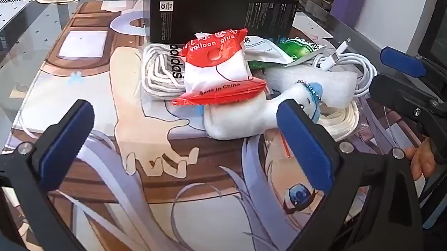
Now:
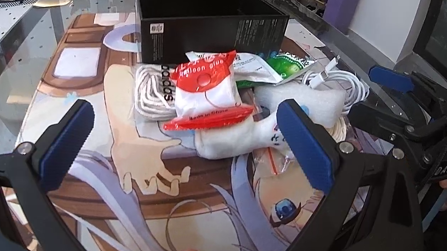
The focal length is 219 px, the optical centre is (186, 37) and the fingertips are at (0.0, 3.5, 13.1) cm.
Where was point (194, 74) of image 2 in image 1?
[204, 49]
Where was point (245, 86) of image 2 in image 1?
[255, 67]
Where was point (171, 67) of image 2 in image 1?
[180, 46]
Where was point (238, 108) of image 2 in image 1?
[250, 82]
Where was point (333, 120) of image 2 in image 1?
[346, 102]
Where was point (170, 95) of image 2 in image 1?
[179, 73]
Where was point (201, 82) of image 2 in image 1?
[211, 57]
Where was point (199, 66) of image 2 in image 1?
[210, 42]
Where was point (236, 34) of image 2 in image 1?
[246, 17]
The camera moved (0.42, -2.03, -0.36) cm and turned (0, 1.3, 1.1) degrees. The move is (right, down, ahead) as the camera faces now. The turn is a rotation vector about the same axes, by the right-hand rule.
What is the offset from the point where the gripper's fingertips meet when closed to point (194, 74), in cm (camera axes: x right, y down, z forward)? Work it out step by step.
Match in image 1: (204, 49)
Lens distortion: small
With the camera's turn undone = (204, 49) rotated by (0, -1.3, -1.1) degrees = (199, 49)
Parallax in y = 49 - 74 = -25 px
Pixels from centre = 49 - 37 = 12 px
Depth = (focal length * move down - pixels from centre * move ahead) / parallax = (219 * (-2.03) - 12 * (-0.36)) / (-25) = (-444.57 - (-4.32)) / (-25) = -440.25 / (-25) = 17.6 cm
Right of the camera = (x - centre x) * depth / focal length = (194 - 186) * 17.6 / 219 = 0.6 cm
Down from the camera = (y - centre y) * depth / focal length = (74 - 37) * 17.6 / 219 = 3.0 cm
Offset = (right, down, depth) - fingertips = (0.6, 3.0, 17.6) - (0.0, 3.5, 13.1) = (0.6, -0.5, 4.5) cm
Would the fingertips close on that exact spot? no
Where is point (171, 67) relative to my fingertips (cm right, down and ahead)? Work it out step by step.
Match in image 1: (180, 46)
Lens distortion: small
With the camera's turn undone = (180, 46) rotated by (0, -1.3, -1.1) degrees = (175, 46)
Parallax in y = 46 - 67 = -21 px
Pixels from centre = 46 - 37 = 9 px
Depth = (focal length * move down - pixels from centre * move ahead) / parallax = (219 * (-2.03) - 9 * (-0.36)) / (-21) = (-444.57 - (-3.24)) / (-21) = -441.33 / (-21) = 21.0 cm
Right of the camera = (x - centre x) * depth / focal length = (171 - 186) * 21.0 / 219 = -1.4 cm
Down from the camera = (y - centre y) * depth / focal length = (67 - 37) * 21.0 / 219 = 2.9 cm
Offset = (right, down, depth) - fingertips = (-1.4, 2.9, 21.0) - (0.0, 3.5, 13.1) = (-1.4, -0.6, 7.9) cm
Would the fingertips close on that exact spot? no
